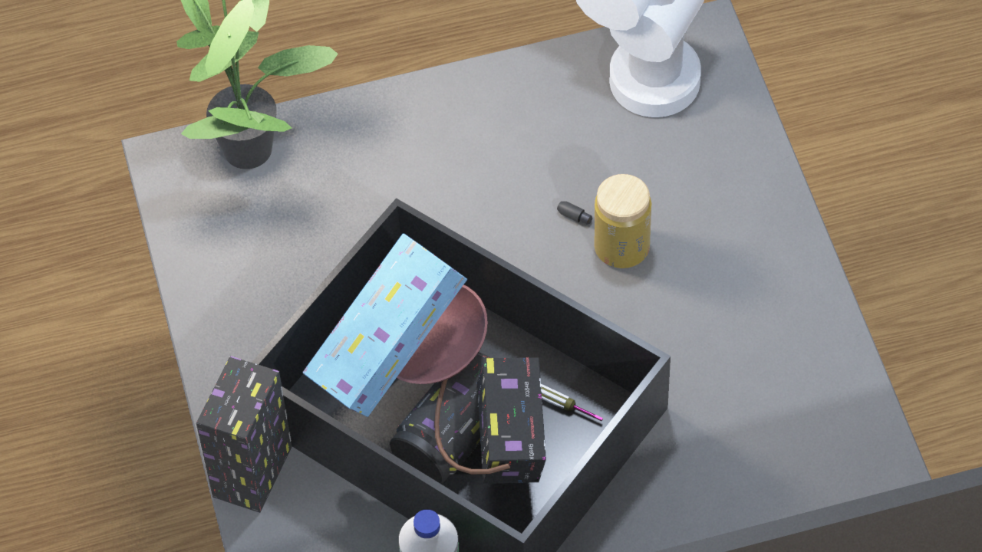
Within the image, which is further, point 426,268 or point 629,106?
point 629,106

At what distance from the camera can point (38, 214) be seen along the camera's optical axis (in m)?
4.305

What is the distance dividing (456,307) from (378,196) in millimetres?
276

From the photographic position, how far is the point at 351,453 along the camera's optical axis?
3.234 m

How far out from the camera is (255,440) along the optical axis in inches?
125.10

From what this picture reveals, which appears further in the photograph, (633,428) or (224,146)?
(224,146)

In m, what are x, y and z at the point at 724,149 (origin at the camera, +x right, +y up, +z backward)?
(0.300, 0.163, -3.559)

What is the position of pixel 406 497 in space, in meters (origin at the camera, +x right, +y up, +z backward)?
(-0.099, -0.259, -3.231)

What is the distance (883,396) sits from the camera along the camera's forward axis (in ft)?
10.990

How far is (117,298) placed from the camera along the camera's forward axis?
4215 millimetres

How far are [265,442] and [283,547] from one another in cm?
13.2

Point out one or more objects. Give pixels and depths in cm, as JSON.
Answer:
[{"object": "plug", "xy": [574, 212], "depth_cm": 349.0}, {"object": "box", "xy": [511, 419], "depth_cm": 317.6}]

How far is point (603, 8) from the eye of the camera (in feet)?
11.298

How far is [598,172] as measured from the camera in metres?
3.544

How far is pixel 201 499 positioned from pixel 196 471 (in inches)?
1.90

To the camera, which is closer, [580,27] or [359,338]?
[359,338]

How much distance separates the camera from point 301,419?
3254mm

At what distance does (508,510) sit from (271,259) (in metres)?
0.469
